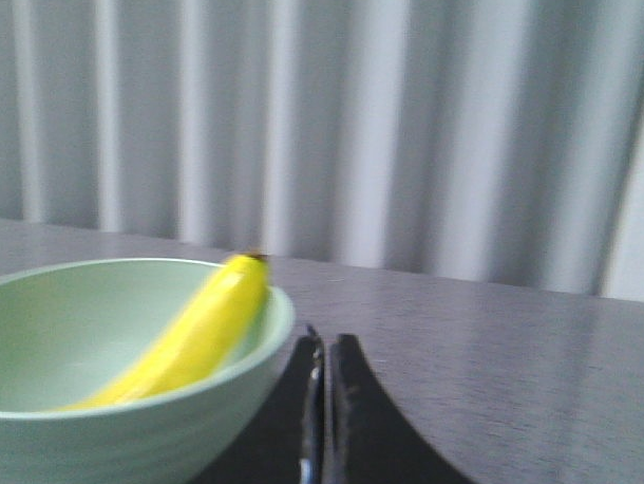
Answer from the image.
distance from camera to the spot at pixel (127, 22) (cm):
71.2
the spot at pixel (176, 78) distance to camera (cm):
73.3
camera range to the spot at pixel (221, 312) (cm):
31.4
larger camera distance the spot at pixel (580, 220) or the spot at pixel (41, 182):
spot at pixel (41, 182)
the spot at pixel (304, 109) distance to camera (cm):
67.1
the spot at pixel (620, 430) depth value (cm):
36.4
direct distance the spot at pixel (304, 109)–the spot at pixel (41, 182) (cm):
44.9
